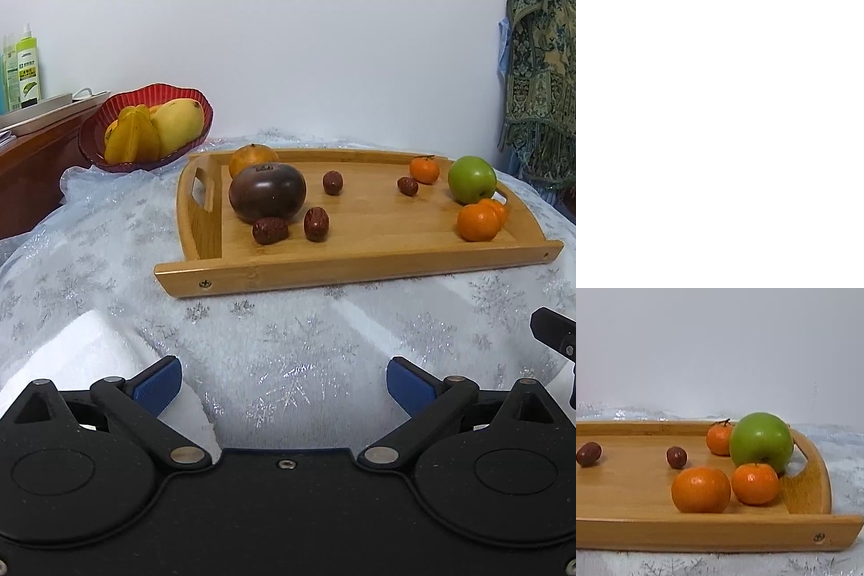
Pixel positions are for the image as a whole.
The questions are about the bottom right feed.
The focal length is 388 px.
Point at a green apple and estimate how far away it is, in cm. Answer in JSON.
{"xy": [761, 441], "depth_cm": 32.0}
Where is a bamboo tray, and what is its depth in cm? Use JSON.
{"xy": [624, 527], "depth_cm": 24.0}
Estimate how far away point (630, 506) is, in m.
0.29
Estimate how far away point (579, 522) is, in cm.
23.9
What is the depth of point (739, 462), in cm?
33.8
